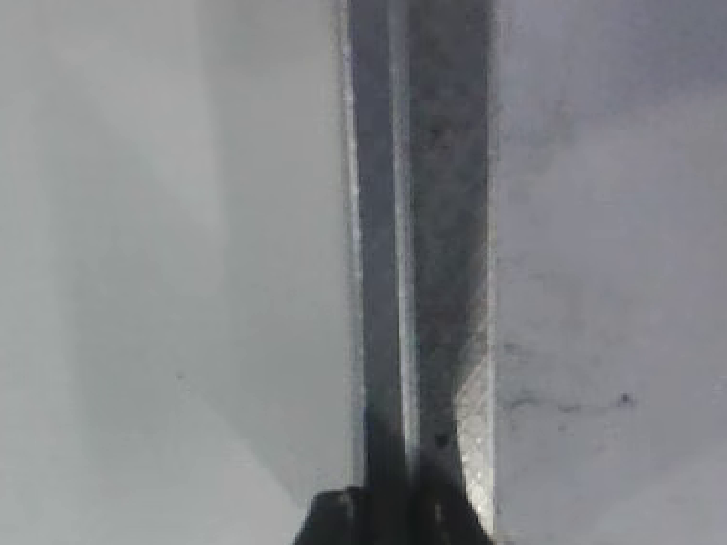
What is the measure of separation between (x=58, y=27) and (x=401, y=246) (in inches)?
1.75

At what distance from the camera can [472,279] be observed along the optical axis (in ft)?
0.363

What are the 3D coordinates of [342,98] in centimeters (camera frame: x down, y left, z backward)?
(-1.9, 0.2, -10.5)

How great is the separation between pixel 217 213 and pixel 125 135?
0.53 inches

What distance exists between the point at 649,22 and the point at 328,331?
0.051 meters

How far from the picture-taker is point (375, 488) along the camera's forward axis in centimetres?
11.7

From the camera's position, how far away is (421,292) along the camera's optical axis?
4.36 inches

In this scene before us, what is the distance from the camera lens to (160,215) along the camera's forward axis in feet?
0.365

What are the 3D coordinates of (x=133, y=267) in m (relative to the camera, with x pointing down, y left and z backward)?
(-0.001, 0.027, -0.113)

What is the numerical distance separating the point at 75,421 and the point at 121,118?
39mm

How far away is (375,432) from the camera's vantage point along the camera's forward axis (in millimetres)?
115

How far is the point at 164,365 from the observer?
0.383ft

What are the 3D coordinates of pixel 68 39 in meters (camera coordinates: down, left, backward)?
(-0.025, 0.032, -0.105)

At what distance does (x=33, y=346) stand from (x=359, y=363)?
40 millimetres

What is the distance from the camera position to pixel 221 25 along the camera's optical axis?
0.346 ft

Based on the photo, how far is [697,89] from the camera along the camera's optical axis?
0.107 m

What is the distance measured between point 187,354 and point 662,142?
0.062 metres

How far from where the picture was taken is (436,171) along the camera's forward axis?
4.20 inches
